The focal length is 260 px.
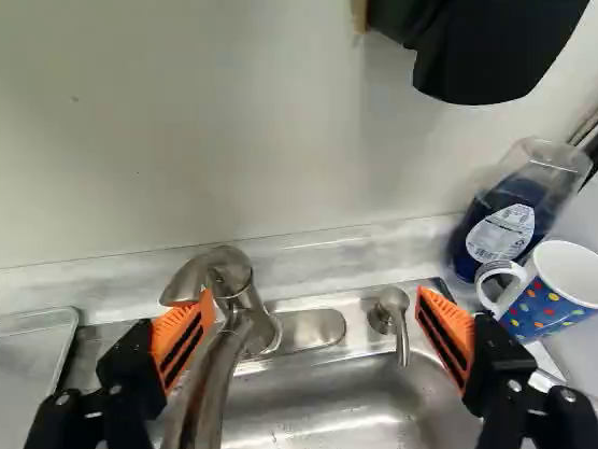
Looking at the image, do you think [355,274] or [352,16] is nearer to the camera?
[352,16]

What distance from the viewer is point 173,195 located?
1.009 ft

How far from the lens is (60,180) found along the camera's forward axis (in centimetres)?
27.8

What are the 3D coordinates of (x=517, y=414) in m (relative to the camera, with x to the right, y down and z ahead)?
(0.081, 0.070, 0.086)

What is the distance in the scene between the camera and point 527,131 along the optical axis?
0.29 metres

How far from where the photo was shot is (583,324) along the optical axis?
289 mm

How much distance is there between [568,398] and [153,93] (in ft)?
1.06

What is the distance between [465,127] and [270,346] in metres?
0.37

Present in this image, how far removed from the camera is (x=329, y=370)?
14.37 inches

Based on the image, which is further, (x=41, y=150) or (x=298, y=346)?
(x=298, y=346)

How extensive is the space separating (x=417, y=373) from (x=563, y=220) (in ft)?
0.94

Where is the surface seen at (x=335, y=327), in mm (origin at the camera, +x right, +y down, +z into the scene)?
(53, 152, 370)

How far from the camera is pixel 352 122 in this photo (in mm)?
268

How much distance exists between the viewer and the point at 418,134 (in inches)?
11.24

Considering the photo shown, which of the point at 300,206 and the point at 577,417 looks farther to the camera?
the point at 300,206

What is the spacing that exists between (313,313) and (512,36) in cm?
35.9

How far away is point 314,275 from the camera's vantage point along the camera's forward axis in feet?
1.36
